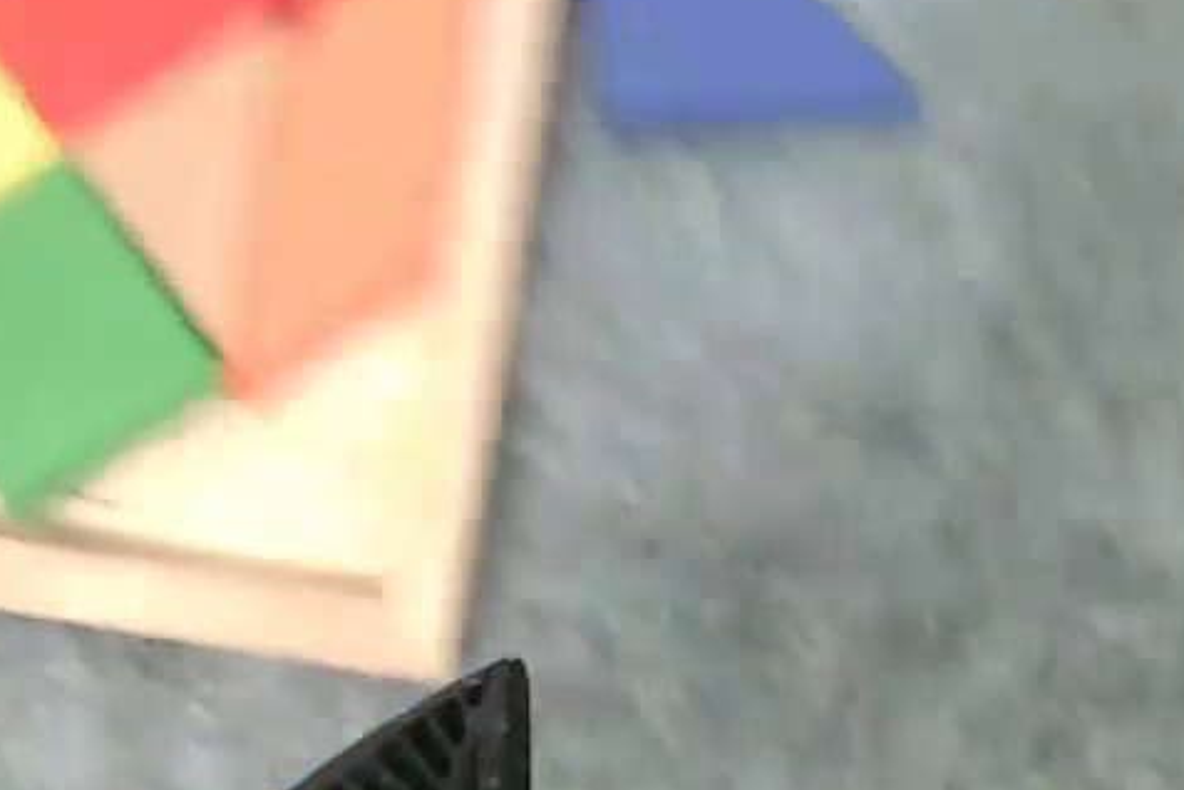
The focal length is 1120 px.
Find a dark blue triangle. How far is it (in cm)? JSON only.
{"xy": [718, 36], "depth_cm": 17.4}
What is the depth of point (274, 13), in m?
0.17
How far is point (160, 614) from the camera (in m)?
0.17
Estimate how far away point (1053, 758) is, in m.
0.19
